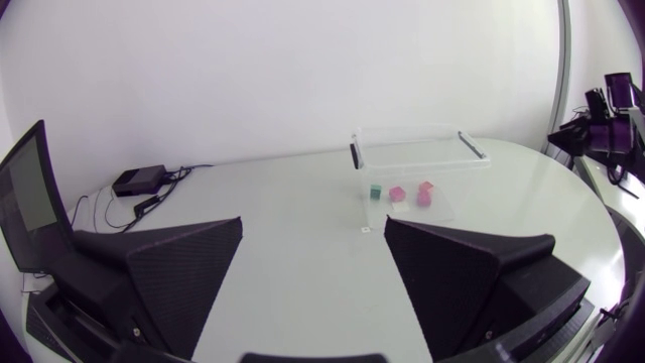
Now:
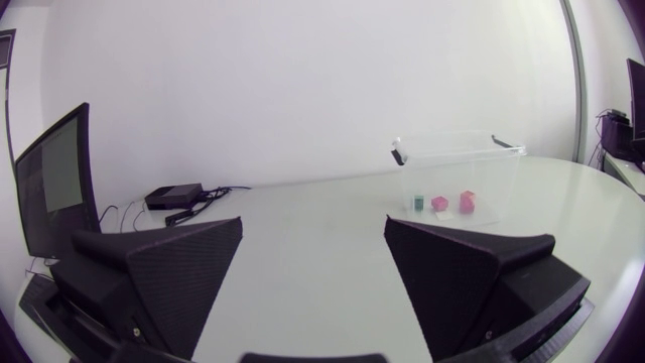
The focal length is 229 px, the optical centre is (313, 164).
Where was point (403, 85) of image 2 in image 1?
[369, 62]
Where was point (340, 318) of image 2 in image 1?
[299, 314]
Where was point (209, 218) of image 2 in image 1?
[175, 204]
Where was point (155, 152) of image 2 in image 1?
[116, 136]
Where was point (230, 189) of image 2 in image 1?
[192, 168]
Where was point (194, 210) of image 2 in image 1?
[159, 195]
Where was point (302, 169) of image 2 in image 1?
[262, 146]
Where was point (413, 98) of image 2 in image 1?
[379, 76]
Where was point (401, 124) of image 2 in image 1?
[364, 102]
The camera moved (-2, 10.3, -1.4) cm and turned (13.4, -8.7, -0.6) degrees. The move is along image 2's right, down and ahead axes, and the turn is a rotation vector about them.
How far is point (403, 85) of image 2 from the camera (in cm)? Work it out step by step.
In image 1: (369, 62)
Lens distortion: too large to triangulate
Depth ≈ 69.7 cm
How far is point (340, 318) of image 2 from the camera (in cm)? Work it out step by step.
In image 1: (299, 314)
Lens distortion: too large to triangulate
Depth ≈ 27.6 cm
